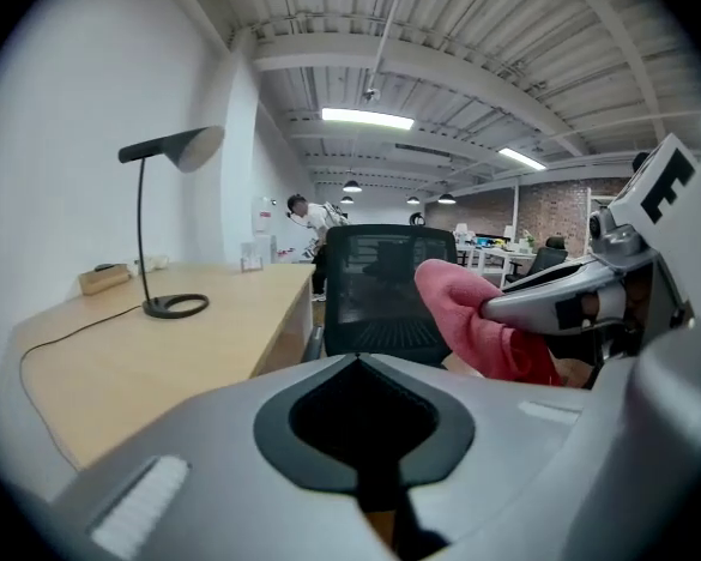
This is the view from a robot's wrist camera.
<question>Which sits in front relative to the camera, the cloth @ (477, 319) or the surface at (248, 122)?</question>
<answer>cloth @ (477, 319)</answer>
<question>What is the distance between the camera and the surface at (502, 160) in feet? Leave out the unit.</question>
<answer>9.4</answer>
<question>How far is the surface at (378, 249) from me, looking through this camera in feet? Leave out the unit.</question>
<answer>2.1</answer>
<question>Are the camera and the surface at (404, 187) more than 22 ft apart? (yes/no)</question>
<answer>No</answer>
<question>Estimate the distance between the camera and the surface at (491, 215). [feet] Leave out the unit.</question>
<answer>13.3</answer>
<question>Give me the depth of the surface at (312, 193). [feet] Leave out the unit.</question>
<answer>14.9</answer>
